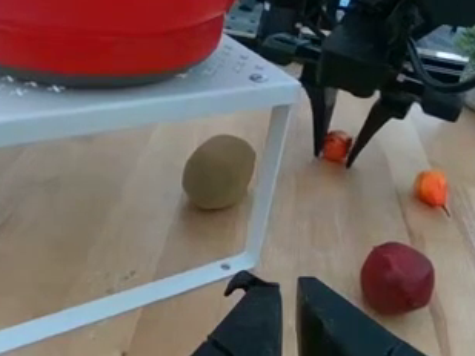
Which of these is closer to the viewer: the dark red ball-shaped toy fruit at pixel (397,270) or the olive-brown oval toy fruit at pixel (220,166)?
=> The dark red ball-shaped toy fruit.
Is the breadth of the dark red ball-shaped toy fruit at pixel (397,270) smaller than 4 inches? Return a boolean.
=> True
